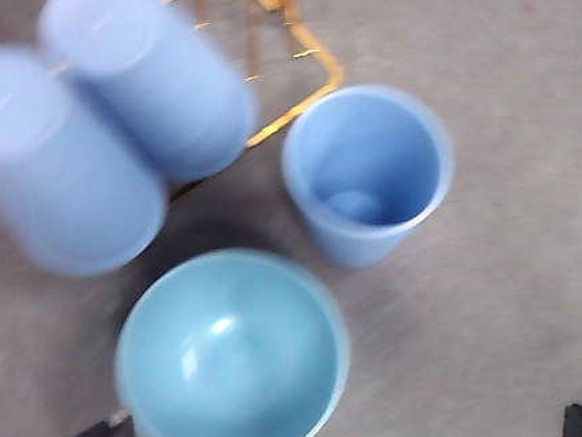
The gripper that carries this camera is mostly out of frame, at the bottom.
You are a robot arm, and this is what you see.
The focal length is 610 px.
How far does the TCP still need to travel forward to reach the level of the bowl at (234, 352)?
Options: 11.2 centimeters | 23.3 centimeters
23.3 centimeters
How far does the TCP still need to travel forward to reach the level of the cup at (77, 198)?
Options: 32.2 centimeters | 18.1 centimeters
18.1 centimeters
How far is the cup at (77, 198) laterally from where the fingertips are?
Options: right by 13.0 centimeters | left by 13.0 centimeters
left by 13.0 centimeters
Give me the side offset to the bowl at (234, 352), measured from the fingertips.
Options: left by 7.3 centimeters | right by 7.3 centimeters
left by 7.3 centimeters
